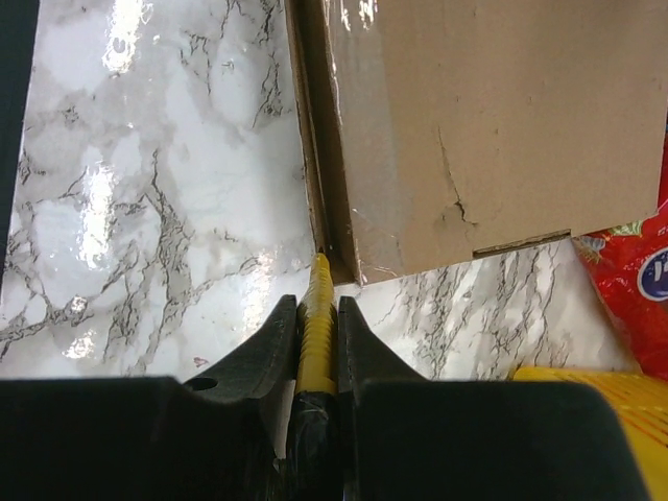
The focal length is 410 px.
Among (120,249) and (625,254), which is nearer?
(120,249)

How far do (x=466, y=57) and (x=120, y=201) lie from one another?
0.186 metres

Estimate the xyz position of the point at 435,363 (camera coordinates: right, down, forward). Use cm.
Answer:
(7.2, 8.1, 29.7)

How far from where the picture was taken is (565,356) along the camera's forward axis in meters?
0.328

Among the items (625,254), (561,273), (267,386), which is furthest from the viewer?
(561,273)

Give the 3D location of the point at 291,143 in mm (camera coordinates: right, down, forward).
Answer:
(-25, -62, 231)

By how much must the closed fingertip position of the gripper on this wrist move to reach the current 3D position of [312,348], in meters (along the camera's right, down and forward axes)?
(0.000, 0.005, -0.044)

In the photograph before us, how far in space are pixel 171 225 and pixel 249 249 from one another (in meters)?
0.045

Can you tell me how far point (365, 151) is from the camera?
179 mm

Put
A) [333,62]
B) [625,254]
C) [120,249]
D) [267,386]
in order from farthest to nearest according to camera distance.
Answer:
[625,254], [120,249], [333,62], [267,386]

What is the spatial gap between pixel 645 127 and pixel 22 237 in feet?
1.089

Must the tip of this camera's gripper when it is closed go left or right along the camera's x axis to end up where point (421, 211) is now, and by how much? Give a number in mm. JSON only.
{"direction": "right", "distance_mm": 46}

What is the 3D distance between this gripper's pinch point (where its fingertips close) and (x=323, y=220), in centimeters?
5.5

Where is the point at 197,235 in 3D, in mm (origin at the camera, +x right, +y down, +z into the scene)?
(-79, -10, 232)

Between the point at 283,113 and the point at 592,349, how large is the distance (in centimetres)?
30.5

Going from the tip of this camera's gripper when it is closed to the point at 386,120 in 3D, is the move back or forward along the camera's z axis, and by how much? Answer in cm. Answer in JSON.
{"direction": "forward", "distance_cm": 2.9}

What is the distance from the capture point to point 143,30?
199mm

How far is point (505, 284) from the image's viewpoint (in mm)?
294

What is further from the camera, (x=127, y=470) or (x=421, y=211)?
(x=421, y=211)

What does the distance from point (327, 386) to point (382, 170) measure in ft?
0.380

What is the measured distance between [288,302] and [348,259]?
0.061 m

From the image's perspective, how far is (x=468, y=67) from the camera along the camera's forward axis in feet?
0.596

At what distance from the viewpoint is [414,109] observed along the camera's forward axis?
18.0 cm

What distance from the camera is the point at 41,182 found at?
206 mm

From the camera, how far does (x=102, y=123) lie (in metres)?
0.206

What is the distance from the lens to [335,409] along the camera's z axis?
86 millimetres

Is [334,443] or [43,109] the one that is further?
[43,109]
